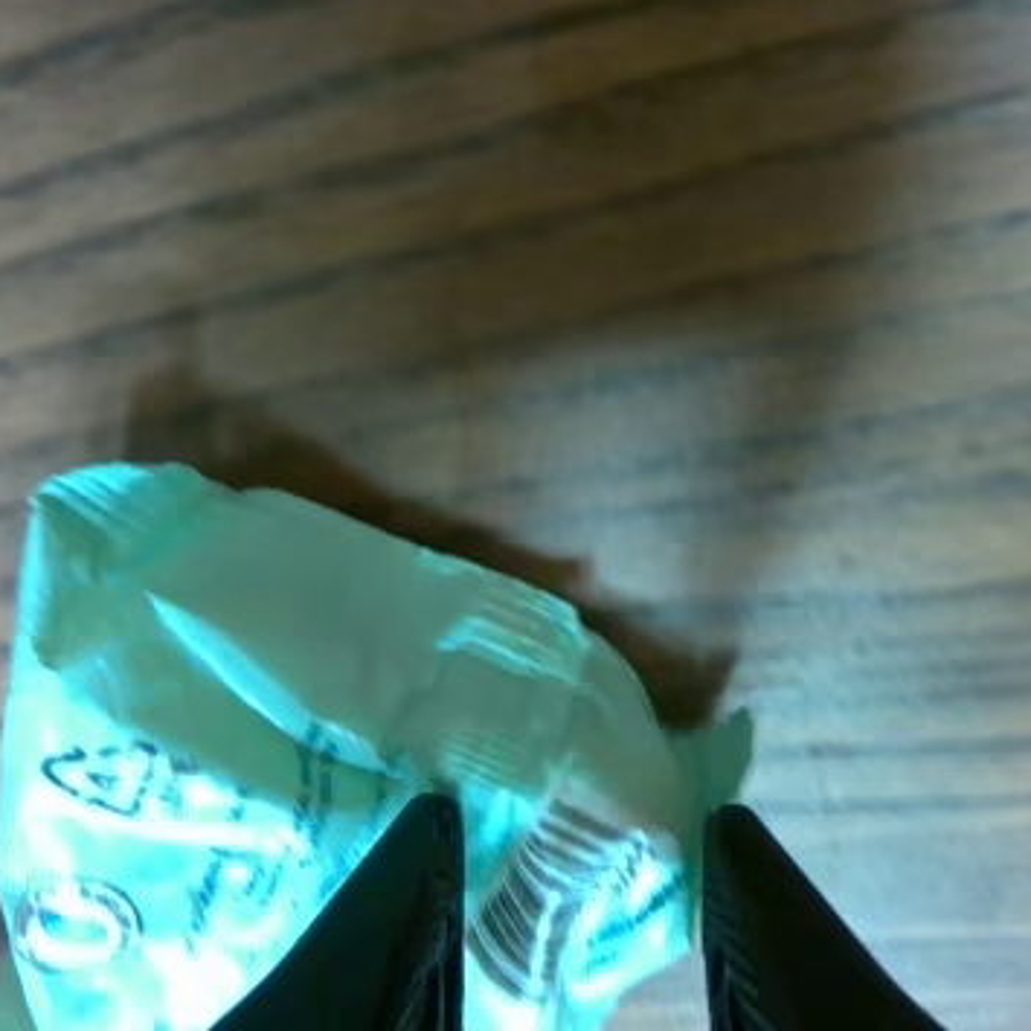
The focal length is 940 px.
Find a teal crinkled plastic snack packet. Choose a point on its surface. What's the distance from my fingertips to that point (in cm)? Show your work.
Where the fingertips would meet: pixel (608, 850), depth ≈ 9.5 cm
Teal crinkled plastic snack packet: pixel (286, 672), depth ≈ 8.6 cm
Ahead = object depth - fingertip depth = 8.6 - 9.5 = -0.9 cm
Right of the fingertips ≈ -3.0 cm
Down from the fingertips ≈ -1.9 cm
Straight-line distance = sqrt(ahead^2 + right^2 + down^2) = sqrt((-0.9)^2 + (-3.0)^2 + (-1.9)^2) = 3.7 cm
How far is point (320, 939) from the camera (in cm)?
6.5
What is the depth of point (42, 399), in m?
0.089
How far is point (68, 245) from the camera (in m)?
0.081
